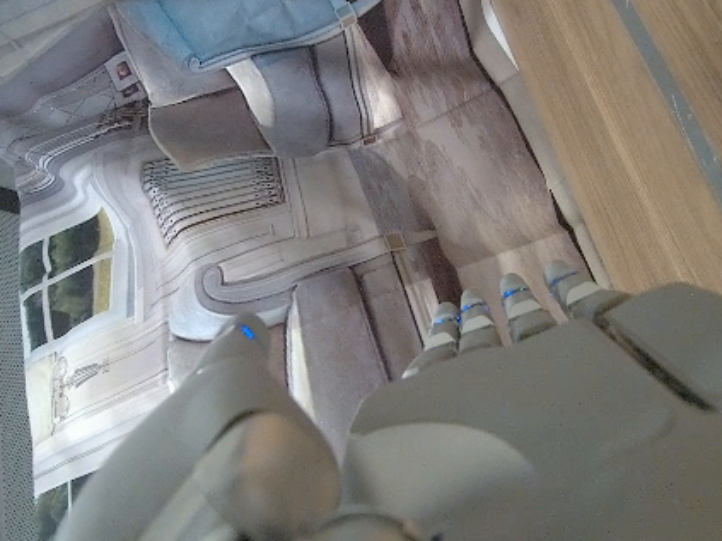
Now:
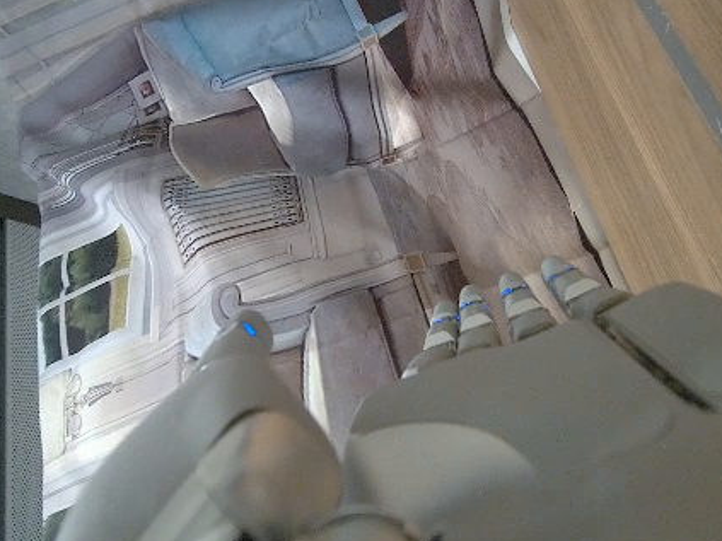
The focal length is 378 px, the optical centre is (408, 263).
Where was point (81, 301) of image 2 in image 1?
[63, 285]
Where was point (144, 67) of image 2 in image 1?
[119, 47]
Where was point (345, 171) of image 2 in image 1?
[326, 152]
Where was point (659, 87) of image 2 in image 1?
[622, 64]
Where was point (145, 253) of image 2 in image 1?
[127, 236]
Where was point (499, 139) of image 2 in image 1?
[478, 118]
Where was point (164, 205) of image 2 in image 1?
[144, 188]
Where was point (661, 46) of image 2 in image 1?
[622, 23]
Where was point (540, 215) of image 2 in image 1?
[518, 194]
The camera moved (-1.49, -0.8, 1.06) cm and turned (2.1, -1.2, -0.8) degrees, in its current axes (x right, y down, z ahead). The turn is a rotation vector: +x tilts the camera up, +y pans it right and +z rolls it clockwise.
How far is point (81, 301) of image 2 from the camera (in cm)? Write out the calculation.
In image 1: (63, 285)
Lens distortion: small
Without the rotation = (63, 285) rotated by (-2.1, 1.2, 0.8) degrees = (76, 294)
Shift in y = 294 - 301 = -7 px, too small to triangulate
Depth by eye ~ 58.0 cm
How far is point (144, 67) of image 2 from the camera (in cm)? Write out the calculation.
In image 1: (119, 47)
Lens distortion: small, but non-square pixels can throw off triangulation
Depth by eye ~ 65.1 cm
